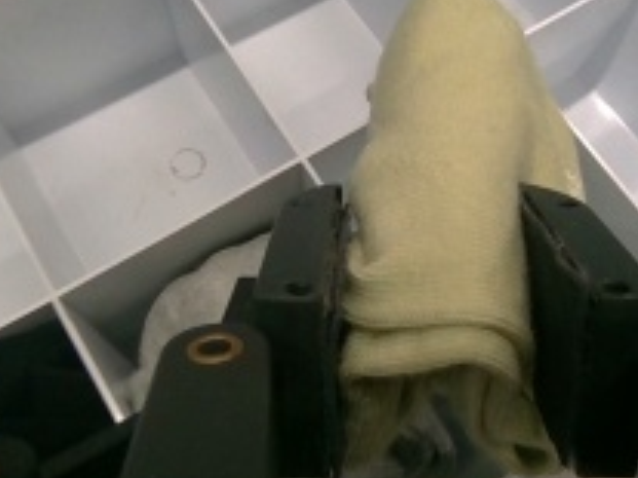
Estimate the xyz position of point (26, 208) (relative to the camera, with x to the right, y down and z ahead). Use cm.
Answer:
(-7.1, -0.8, 16.6)

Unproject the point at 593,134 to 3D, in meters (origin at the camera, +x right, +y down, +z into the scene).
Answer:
(0.094, -0.036, 0.222)

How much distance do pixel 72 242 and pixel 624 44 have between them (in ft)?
0.60

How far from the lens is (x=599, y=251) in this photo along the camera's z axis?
78mm

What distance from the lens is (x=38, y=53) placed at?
0.19m

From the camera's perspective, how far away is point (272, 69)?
0.747 feet

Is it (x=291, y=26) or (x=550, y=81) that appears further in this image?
(x=291, y=26)

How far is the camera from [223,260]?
151 millimetres

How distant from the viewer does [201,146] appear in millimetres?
216

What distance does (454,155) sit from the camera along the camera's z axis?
0.292ft

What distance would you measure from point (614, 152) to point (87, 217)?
17.2 centimetres

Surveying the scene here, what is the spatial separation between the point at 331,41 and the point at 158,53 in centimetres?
5.9

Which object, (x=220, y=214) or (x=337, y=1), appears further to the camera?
(x=337, y=1)

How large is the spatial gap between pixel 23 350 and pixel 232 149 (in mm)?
95

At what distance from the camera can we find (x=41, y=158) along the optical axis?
0.703 ft

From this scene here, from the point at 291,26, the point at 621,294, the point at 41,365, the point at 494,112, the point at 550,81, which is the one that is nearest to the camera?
the point at 621,294

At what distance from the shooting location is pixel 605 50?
8.38 inches
